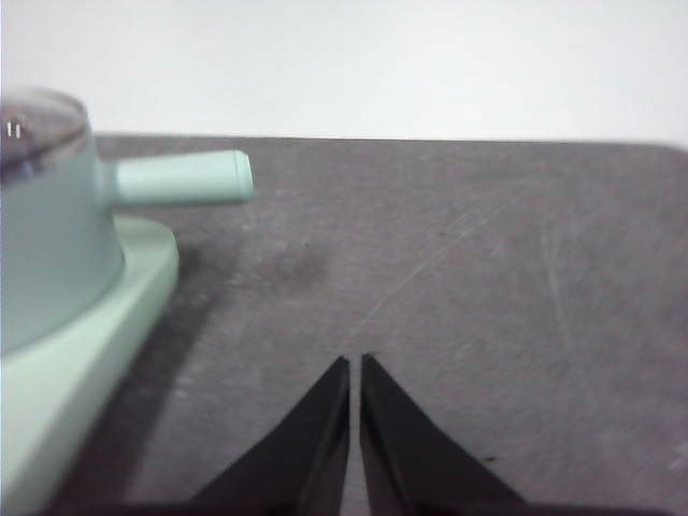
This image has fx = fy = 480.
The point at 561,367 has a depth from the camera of thirty-one centimetres.
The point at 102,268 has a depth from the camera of twenty-eight centimetres.
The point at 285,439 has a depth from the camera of eight centimetres.
